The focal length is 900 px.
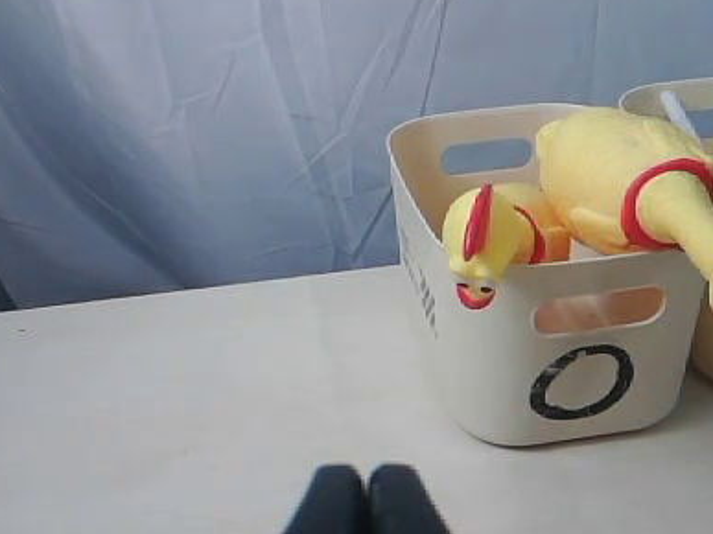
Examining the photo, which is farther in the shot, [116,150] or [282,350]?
[116,150]

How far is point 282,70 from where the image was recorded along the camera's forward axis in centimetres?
85.7

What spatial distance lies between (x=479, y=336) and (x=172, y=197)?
50.3 centimetres

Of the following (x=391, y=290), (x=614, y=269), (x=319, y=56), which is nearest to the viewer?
(x=614, y=269)

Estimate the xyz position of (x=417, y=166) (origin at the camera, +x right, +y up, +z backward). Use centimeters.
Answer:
(4.8, 7.9, -71.8)

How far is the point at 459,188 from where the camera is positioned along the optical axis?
0.742 meters

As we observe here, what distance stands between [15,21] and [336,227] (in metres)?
0.364

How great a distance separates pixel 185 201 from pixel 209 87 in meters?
0.136

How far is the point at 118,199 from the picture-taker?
97.5 cm

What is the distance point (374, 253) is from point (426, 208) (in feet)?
0.798

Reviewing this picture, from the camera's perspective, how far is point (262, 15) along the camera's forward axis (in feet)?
2.714

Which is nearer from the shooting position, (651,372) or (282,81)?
(651,372)

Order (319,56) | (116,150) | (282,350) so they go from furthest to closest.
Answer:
(116,150)
(319,56)
(282,350)

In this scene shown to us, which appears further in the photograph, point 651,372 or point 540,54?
point 540,54

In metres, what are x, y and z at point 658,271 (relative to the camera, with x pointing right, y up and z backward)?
(0.171, -0.003, -0.514)

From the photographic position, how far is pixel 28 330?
745mm

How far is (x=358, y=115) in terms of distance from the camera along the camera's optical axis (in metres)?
0.886

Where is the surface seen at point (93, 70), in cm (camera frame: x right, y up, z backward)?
(-25.1, 18.7, -87.4)

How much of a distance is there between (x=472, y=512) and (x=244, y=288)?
12.69 inches

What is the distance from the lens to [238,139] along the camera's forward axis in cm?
89.8

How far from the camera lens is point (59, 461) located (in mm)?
602

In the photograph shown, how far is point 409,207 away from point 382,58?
303 millimetres

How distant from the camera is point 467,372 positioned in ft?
1.853
